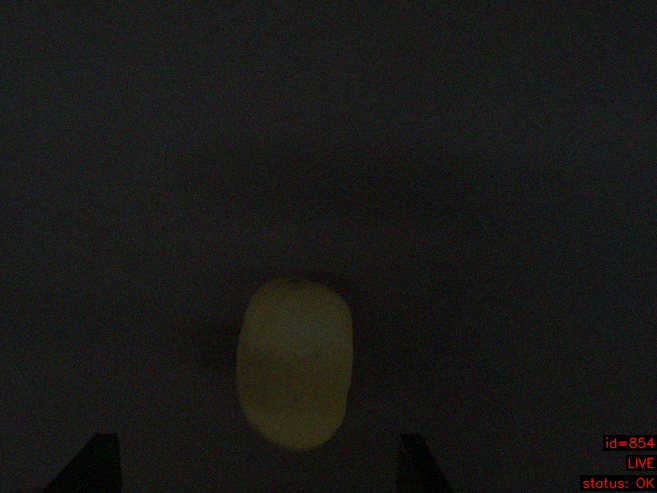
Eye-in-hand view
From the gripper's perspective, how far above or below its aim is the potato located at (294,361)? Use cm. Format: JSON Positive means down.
{"down_cm": -2.5}
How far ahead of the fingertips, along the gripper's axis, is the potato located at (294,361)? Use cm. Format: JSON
{"answer_cm": 4.6}
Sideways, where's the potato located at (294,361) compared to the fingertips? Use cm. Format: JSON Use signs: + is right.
{"right_cm": 1.3}
